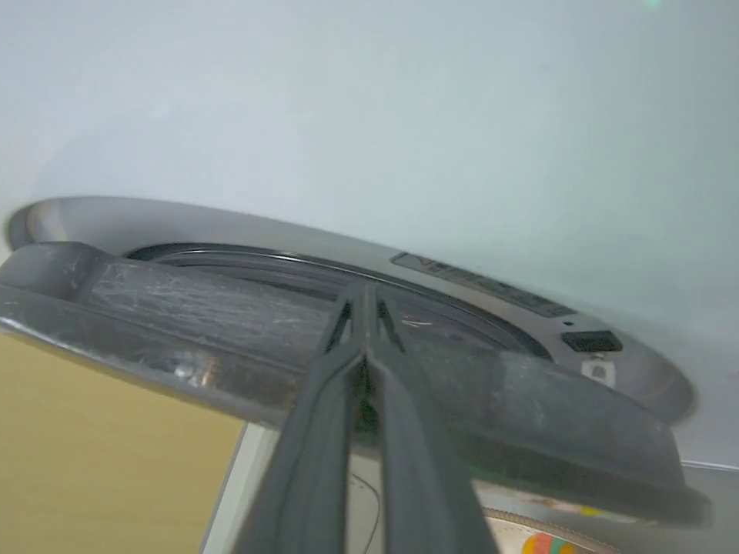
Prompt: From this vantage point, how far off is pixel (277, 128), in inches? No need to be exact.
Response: ~3 inches

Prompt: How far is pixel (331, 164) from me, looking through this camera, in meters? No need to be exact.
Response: ~0.09 meters

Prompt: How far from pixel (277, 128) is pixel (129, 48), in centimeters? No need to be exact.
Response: ~3 centimeters

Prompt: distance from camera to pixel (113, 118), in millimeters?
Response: ~96 millimeters

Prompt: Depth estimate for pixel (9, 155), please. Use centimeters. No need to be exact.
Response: ~12 centimeters

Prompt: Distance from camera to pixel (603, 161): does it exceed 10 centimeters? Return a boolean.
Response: False

